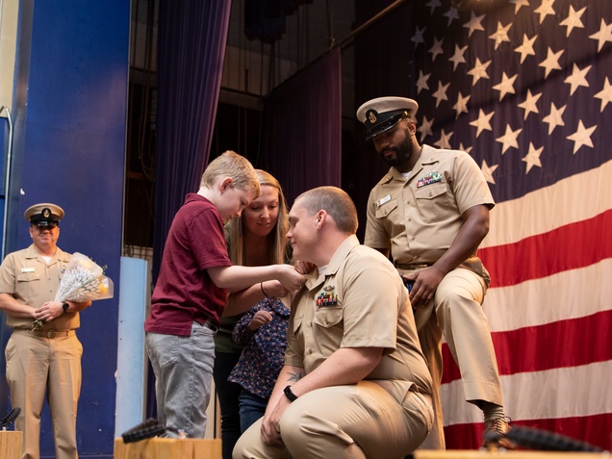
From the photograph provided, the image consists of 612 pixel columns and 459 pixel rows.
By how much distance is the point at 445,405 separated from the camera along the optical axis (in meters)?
6.02

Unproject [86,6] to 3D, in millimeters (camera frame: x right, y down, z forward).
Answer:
(-1654, -1677, 5678)

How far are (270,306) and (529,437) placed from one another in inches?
70.5

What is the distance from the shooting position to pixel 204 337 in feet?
7.24

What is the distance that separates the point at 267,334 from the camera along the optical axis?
2.44m

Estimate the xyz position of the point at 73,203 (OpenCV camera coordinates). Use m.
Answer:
(-1.64, -0.18, 5.28)

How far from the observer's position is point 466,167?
255 cm

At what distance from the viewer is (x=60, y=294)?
153 inches

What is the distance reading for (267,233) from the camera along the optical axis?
2585 mm

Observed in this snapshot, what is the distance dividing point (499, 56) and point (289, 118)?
9.09ft

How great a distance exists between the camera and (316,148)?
24.4 feet

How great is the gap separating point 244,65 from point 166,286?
304 inches

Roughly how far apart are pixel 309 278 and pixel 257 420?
16.7 inches

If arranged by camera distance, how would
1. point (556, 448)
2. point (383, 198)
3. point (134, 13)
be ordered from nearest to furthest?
point (556, 448) < point (383, 198) < point (134, 13)

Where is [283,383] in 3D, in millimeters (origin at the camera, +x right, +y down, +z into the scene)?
(-62, 423, 2062)

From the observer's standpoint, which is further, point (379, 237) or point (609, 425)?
point (609, 425)

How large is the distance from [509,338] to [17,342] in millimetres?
3354

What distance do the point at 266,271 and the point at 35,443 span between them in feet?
7.49

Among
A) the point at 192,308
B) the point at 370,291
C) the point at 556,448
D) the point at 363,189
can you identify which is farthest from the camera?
the point at 363,189

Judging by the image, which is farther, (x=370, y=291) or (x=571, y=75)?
(x=571, y=75)

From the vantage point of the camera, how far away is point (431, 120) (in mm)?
6498

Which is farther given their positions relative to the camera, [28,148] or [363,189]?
[363,189]

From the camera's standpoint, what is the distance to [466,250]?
2412mm
